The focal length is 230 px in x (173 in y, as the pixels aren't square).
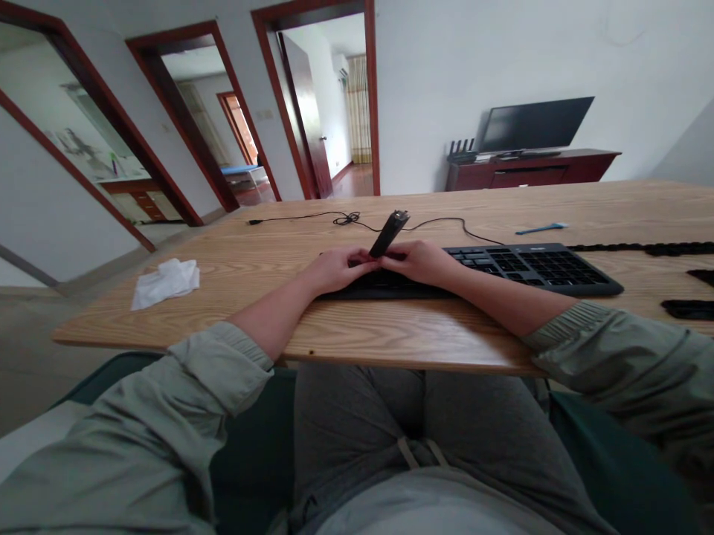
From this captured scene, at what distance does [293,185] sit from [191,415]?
8.987ft

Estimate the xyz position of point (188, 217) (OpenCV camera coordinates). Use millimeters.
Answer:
(-1930, -754, 2503)

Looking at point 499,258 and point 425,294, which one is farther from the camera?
point 499,258

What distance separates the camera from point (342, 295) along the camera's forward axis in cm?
35.1

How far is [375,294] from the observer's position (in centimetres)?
34.7

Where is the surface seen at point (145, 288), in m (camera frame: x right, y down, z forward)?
(-0.397, 0.051, 0.410)

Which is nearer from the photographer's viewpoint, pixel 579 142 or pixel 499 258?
pixel 499 258

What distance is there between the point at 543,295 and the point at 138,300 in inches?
23.41

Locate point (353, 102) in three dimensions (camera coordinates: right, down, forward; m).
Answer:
(-0.078, -4.585, 4.733)

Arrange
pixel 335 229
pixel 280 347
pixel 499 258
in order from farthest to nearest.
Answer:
pixel 335 229, pixel 499 258, pixel 280 347

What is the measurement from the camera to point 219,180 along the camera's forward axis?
257.9cm

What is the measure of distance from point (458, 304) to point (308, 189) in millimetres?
2700

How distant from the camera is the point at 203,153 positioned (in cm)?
254.8

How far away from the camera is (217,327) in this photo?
0.236 metres

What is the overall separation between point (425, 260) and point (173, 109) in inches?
122.50

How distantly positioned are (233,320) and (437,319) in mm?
247

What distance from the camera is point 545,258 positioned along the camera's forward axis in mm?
381

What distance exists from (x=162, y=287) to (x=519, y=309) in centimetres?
55.2

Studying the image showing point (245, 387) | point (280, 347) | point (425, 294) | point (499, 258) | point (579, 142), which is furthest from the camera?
point (579, 142)

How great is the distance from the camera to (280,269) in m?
0.433

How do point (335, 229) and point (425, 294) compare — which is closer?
point (425, 294)

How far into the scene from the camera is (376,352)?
0.891ft

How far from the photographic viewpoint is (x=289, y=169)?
2369mm
